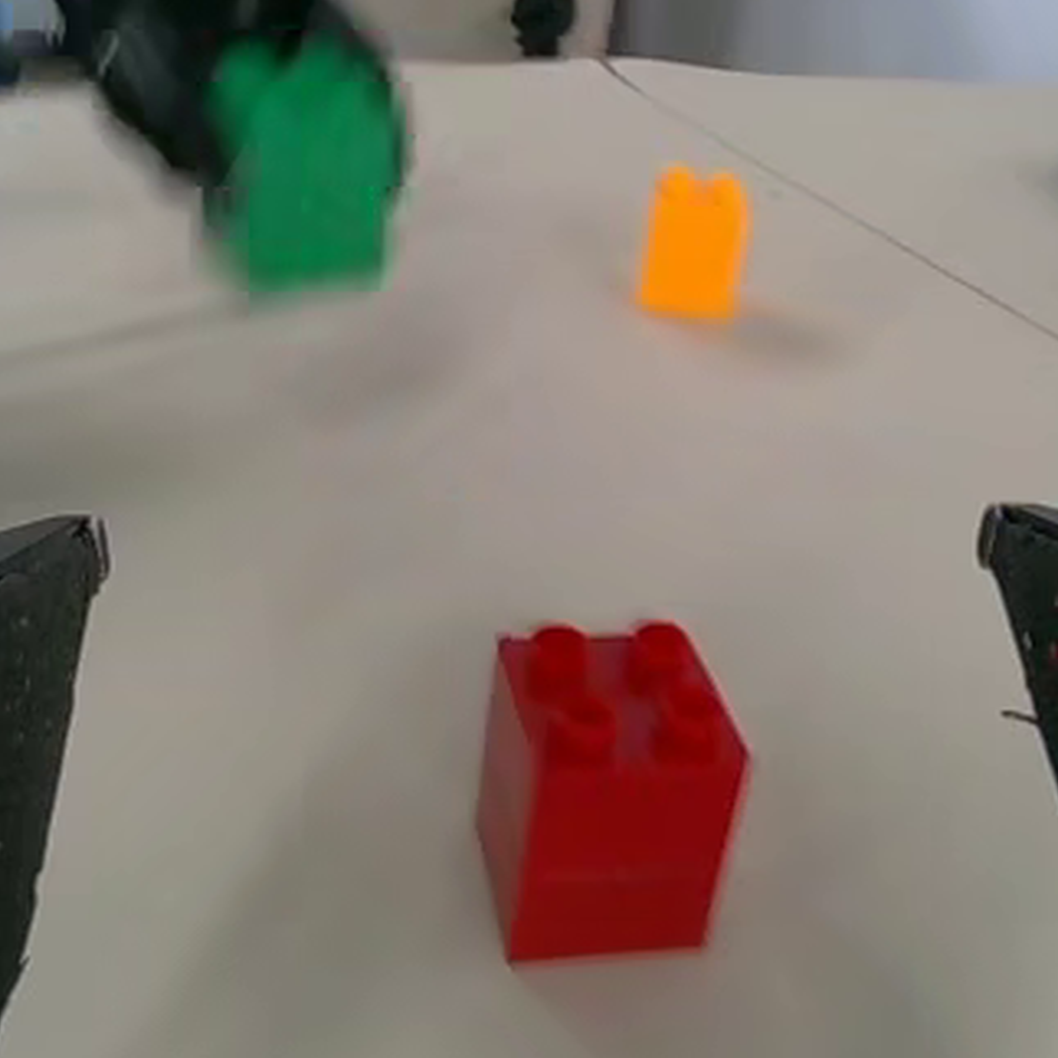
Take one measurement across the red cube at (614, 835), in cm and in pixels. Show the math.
Real size: about 4.8 cm
Edges: (614, 633), (614, 954)
Size in pixels = 954 - 633 = 321 px
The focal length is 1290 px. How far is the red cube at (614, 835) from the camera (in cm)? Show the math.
Distance from the camera = focal length * real size / size in pixels = 1290 * 4.8 / 321 = 19.3 cm
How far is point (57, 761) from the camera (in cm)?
9.4
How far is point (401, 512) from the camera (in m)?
0.299
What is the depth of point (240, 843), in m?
0.207
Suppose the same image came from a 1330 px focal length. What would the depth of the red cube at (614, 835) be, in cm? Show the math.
Distance from the camera = focal length * real size / size in pixels = 1330 * 4.8 / 321 = 19.9 cm
